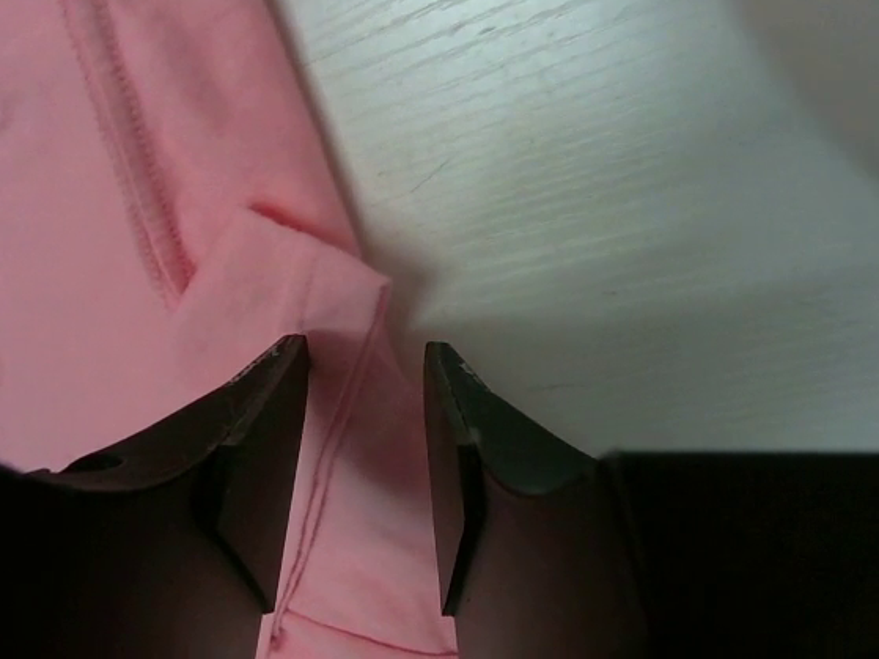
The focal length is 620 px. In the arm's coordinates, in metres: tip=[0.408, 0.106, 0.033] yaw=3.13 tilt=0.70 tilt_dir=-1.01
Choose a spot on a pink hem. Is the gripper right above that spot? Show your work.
Pink hem: pixel (343, 423)
Where the gripper would land: (383, 343)
Gap right in the image: about -0.011 m
Gap up in the image: about -0.024 m
Image right, in the arm's axes = (cos(yaw), sin(yaw)) = (cos(3.13), sin(3.13)) = (-1.000, 0.012)
Image up, in the arm's axes = (-sin(yaw), cos(yaw)) = (-0.012, -1.000)
Move = gap right * image right + gap up * image up = -0.011 * (-1.000, 0.012) + (-0.024) * (-0.012, -1.000) = (0.011, 0.024) m
Goal = tip + move = (0.408, 0.106) + (0.011, 0.024) = (0.419, 0.130) m
Distance to move = sqrt(0.011^2 + 0.024^2) = 0.026 m
Lined up (within 0.02 m)? 0.026 >= 0.02, so no
